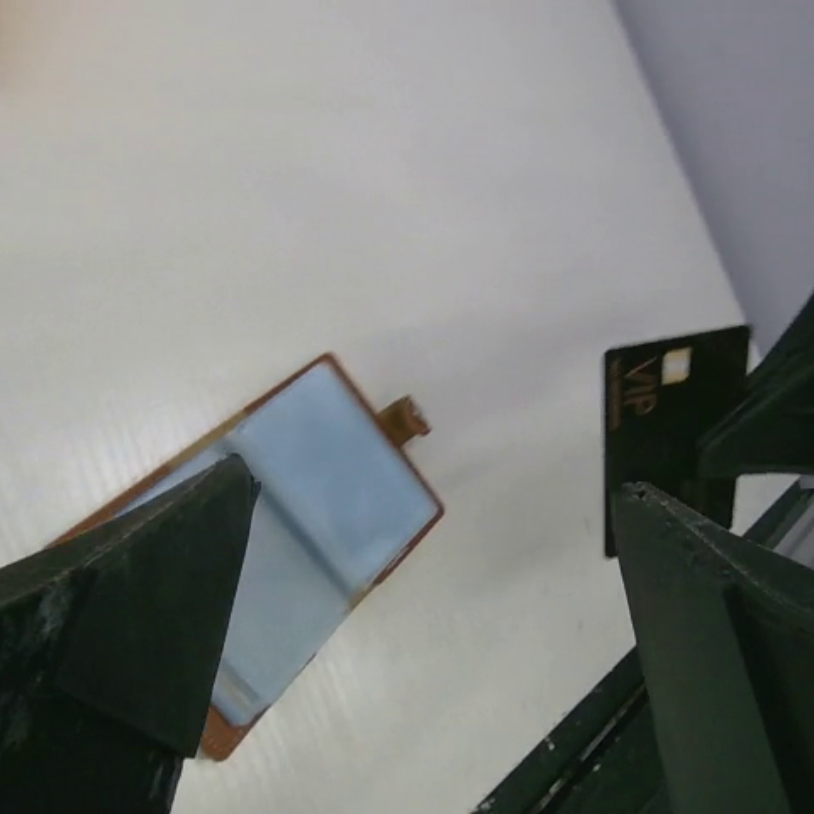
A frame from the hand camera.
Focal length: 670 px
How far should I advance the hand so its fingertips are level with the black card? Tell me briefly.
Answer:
Approx. 7 cm.
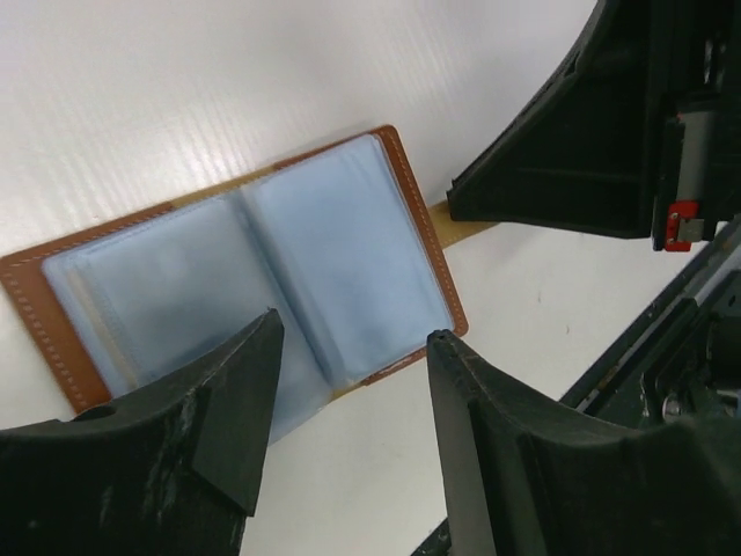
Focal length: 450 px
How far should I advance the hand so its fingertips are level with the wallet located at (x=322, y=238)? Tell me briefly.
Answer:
Approx. 5 cm.
